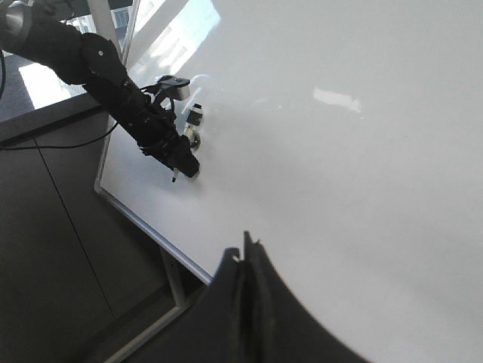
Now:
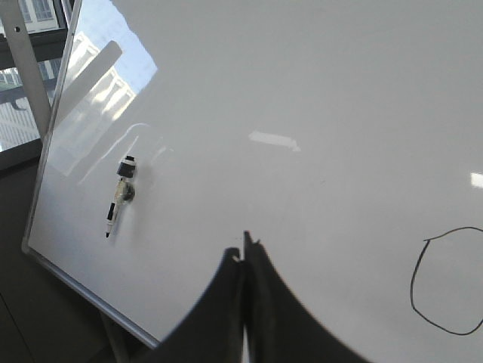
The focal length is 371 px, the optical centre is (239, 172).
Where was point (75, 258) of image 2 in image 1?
[142, 200]
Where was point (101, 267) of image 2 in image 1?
[166, 210]
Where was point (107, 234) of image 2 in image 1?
[173, 179]
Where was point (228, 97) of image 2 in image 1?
[300, 44]
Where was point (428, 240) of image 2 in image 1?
out of view
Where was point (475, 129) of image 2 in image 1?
out of view
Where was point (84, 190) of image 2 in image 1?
hidden
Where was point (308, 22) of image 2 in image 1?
out of view
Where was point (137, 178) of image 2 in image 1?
[203, 127]
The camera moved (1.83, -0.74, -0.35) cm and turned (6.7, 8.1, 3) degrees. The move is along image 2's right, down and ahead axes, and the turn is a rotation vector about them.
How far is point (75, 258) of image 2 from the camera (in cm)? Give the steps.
Same point in image 1: (142, 200)
Lens distortion: small
With the camera's turn undone = (142, 200) rotated by (-6.7, -8.1, -3) degrees = (84, 254)
Parallax in x = 84 − 75 = 9 px, too small to triangulate
Depth by eye ≈ 70.2 cm
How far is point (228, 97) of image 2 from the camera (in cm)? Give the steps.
Same point in image 1: (300, 44)
Lens distortion: small
With the camera's turn undone = (300, 44) rotated by (-6.7, -8.1, -3) degrees = (241, 91)
Parallax in x = 241 − 228 = 13 px
Pixels from centre = 241 − 239 = 2 px
Depth = (focal length × move right − pixels from centre × move ahead) / parallax = (371 × 1.83 − 2 × (-0.35)) / 13 = (678.93 − (-0.7)) / 13 = 679.63 / 13 = 52.3 cm
